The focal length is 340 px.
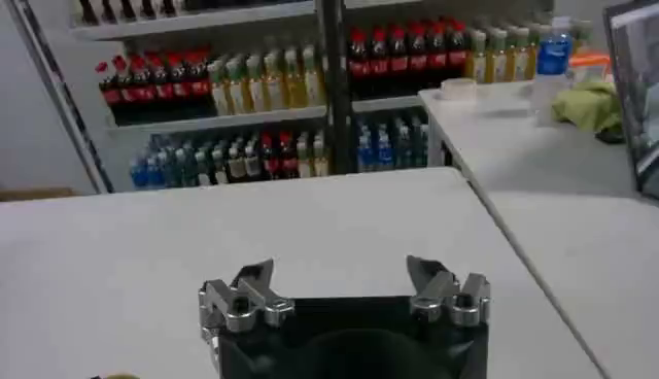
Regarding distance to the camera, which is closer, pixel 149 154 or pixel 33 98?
pixel 149 154

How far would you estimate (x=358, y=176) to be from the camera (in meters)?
0.613

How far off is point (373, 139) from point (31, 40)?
1899mm

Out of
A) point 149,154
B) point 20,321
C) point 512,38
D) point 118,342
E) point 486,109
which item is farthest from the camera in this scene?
point 149,154

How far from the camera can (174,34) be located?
148.0 cm

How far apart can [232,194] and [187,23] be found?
2.993 feet

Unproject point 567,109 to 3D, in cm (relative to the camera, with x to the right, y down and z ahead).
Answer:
(49.1, -18.1, 70.8)

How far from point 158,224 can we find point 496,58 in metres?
1.243

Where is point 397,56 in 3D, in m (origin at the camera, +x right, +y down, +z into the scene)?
(0.238, -0.516, 1.253)

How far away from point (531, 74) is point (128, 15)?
150.2 cm

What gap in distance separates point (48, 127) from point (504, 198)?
2.501m

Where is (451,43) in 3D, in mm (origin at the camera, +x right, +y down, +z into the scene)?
(429, -553, 1231)

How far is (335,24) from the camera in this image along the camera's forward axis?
43.27 inches

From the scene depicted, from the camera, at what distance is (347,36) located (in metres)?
1.232

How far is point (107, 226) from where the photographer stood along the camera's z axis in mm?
550

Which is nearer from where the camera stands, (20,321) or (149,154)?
(20,321)

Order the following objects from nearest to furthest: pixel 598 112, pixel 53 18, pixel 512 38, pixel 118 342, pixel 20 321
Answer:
pixel 118 342
pixel 20 321
pixel 598 112
pixel 512 38
pixel 53 18

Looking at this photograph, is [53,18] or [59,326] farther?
[53,18]

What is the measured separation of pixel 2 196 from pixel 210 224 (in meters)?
2.573

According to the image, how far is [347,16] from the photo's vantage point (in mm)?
1421

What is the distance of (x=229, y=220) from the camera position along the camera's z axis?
52.5 cm

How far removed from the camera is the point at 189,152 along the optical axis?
145.1 centimetres

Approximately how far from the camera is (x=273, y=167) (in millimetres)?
1426
